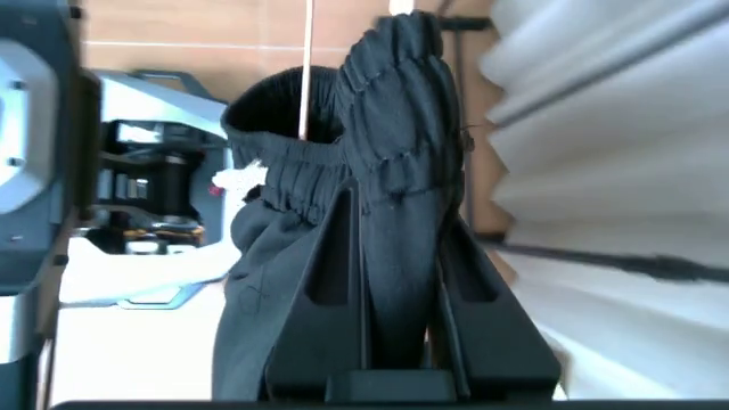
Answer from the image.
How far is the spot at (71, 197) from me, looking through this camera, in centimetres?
approximately 34.5 centimetres
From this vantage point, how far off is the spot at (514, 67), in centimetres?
approximately 113.4 centimetres
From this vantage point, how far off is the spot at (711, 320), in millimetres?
approximately 619 millimetres
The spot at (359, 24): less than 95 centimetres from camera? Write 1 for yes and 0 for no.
0
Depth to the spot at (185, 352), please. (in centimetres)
approximately 113.9 centimetres
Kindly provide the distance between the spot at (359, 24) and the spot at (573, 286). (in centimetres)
approximately 104.2 centimetres
